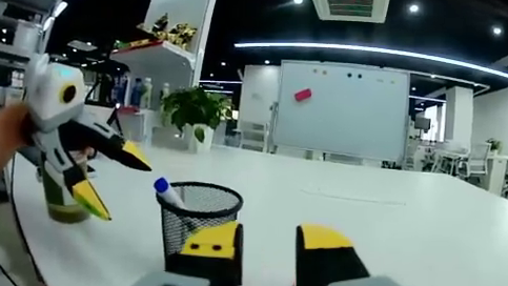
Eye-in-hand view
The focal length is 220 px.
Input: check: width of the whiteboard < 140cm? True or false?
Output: True
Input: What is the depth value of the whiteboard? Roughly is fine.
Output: Approximately 138cm.
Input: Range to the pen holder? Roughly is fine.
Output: I'd say 16cm.
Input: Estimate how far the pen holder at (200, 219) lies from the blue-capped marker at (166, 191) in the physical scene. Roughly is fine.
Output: That's roughly 4cm.
